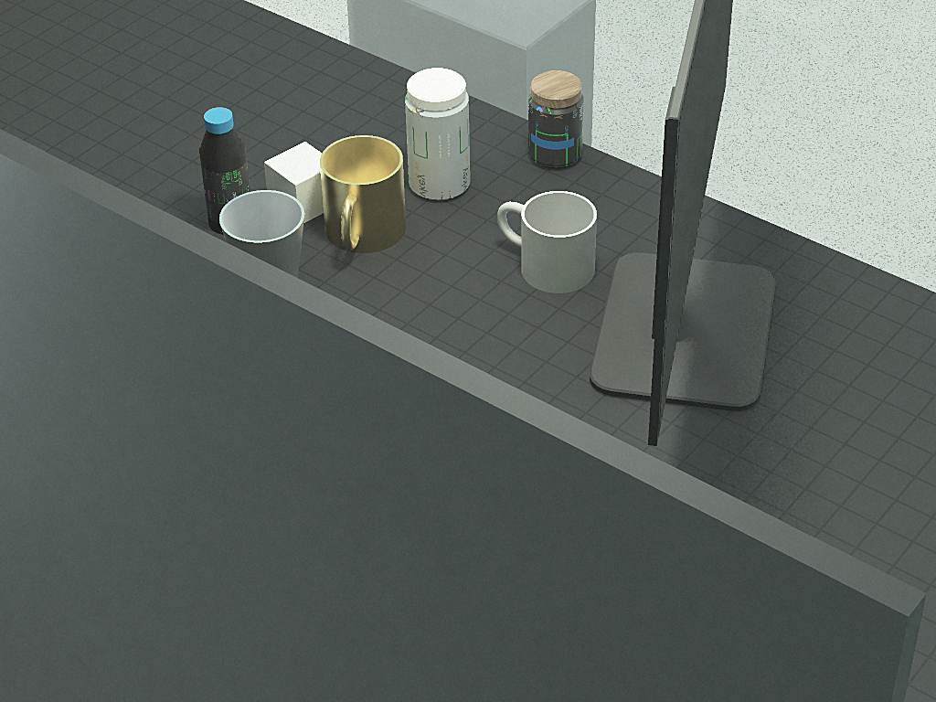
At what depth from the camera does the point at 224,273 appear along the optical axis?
126.7 cm

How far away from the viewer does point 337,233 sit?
2.134m

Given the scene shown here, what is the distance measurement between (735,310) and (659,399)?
356 millimetres

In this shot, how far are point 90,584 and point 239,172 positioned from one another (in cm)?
60.7

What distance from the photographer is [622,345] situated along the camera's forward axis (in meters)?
2.006

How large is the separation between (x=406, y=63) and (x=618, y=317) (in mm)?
1660

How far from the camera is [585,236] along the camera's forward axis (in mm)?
2046

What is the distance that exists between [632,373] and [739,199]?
5.716 feet

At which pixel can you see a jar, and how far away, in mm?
[438,133], 2139 mm

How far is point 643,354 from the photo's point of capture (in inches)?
78.60

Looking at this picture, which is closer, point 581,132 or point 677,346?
point 677,346

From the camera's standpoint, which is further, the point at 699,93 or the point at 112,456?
the point at 699,93

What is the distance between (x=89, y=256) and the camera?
1.361m

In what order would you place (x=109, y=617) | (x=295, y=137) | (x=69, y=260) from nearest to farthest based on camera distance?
(x=69, y=260)
(x=109, y=617)
(x=295, y=137)

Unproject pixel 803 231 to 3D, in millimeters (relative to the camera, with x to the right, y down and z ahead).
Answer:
(605, -215, 3585)

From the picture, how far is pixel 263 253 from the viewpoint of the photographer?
2.033 meters

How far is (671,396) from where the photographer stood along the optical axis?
1.950m

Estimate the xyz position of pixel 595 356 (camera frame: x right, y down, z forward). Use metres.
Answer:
(0.128, 0.006, 1.994)

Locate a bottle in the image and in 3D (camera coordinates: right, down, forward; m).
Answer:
(222, 164), at (-0.260, -0.198, 2.103)
